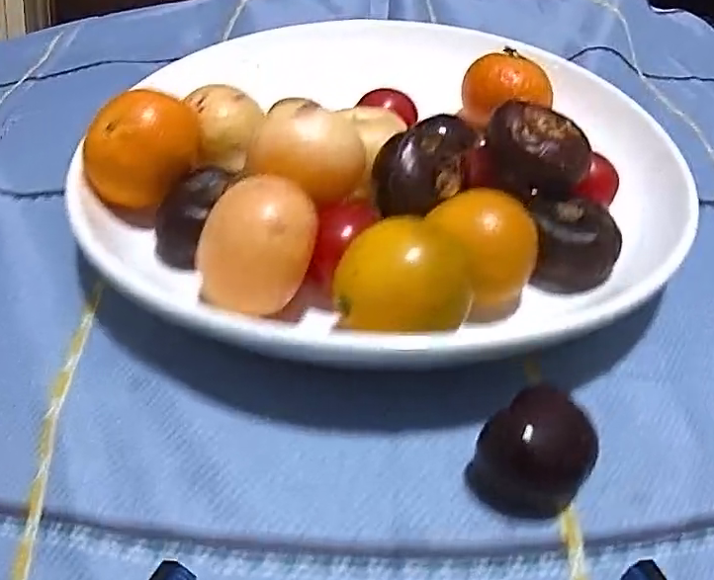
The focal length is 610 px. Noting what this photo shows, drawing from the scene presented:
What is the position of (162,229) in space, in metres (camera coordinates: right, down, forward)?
(-0.068, -0.023, 0.208)

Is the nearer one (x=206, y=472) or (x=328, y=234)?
(x=206, y=472)

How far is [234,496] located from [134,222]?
119 mm

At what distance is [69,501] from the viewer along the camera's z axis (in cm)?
15.6

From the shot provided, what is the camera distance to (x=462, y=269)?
0.167 meters

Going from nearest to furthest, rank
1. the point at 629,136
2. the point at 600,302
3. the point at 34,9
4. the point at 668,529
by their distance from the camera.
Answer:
the point at 668,529 → the point at 600,302 → the point at 629,136 → the point at 34,9

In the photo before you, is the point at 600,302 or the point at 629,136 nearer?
the point at 600,302

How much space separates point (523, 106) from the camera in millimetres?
214

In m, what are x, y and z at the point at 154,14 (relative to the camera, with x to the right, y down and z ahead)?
(-0.169, -0.237, 0.455)

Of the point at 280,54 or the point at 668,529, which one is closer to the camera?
the point at 668,529

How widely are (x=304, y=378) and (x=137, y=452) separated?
0.057 meters

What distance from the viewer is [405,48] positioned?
0.332 m

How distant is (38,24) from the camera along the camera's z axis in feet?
3.286

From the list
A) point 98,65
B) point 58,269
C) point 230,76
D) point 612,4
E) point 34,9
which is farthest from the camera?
point 34,9

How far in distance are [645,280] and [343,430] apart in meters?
0.103

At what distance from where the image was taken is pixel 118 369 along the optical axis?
0.191 m

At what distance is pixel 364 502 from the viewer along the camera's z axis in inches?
6.24

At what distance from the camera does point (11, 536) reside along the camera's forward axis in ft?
0.485

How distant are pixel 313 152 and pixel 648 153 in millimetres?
159

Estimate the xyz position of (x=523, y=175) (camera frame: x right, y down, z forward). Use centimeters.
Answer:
(5.7, -4.2, 20.7)

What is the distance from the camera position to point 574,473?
0.145 m

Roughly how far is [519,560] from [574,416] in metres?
0.042

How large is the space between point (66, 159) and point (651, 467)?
306 mm
